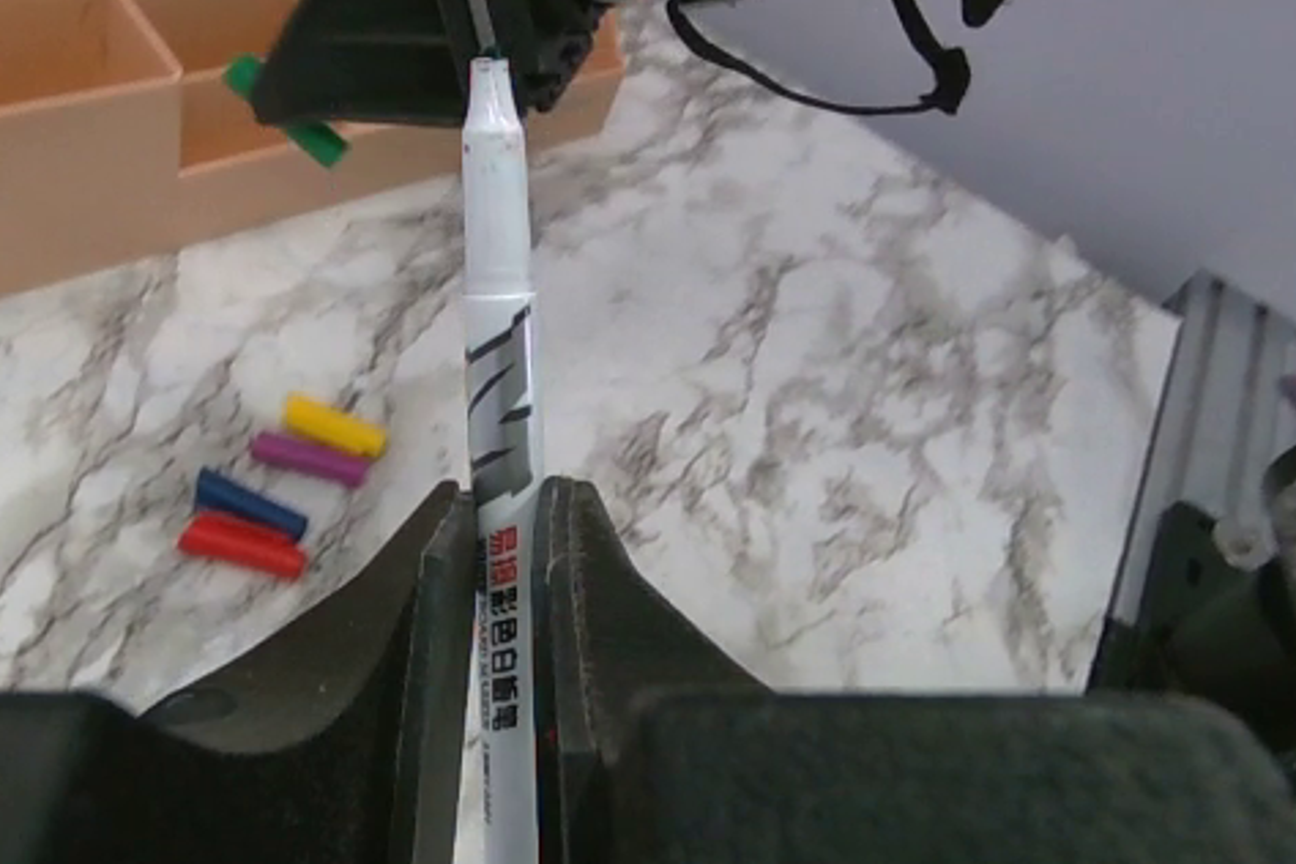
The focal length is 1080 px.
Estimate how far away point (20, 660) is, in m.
0.327
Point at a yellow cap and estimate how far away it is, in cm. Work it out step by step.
Pixel: (310, 419)
Edges: (286, 409), (384, 450)
Size in pixels = √((384 - 286)² + (450 - 409)²) = 106 px
Real size ≈ 4.0 cm
Depth = focal length × real size / size in pixels = 1080 × 4.0 / 106 = 40.8 cm
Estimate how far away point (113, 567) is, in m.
0.354
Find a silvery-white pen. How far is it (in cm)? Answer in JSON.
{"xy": [498, 195], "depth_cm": 13.5}
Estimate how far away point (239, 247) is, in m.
0.457
